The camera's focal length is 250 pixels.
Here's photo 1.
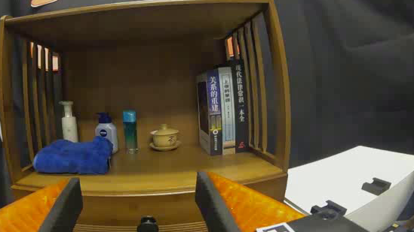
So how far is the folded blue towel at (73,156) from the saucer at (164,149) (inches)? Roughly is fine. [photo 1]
12
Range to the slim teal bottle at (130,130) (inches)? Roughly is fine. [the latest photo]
28
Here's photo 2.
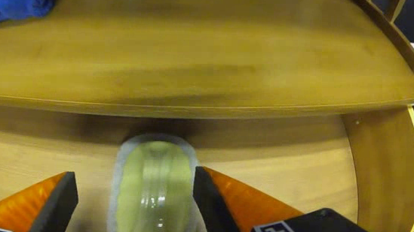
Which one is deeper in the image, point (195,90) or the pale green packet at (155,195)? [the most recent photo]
pale green packet at (155,195)
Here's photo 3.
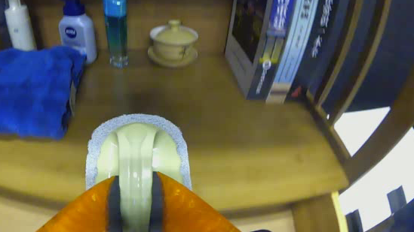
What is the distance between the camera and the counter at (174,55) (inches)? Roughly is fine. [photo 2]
6
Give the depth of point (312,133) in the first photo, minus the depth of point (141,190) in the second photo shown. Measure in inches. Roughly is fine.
48
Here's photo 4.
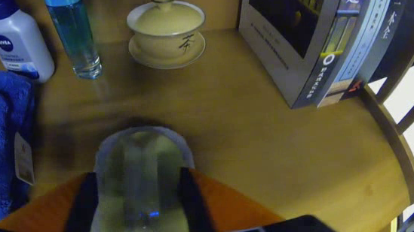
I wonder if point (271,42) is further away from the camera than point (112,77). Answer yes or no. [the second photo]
yes
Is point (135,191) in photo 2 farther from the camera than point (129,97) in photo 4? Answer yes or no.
no
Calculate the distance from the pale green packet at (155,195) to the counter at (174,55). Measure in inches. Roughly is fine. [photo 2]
5
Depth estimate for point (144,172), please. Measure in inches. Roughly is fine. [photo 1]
21
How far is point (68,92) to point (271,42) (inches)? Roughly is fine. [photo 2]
6
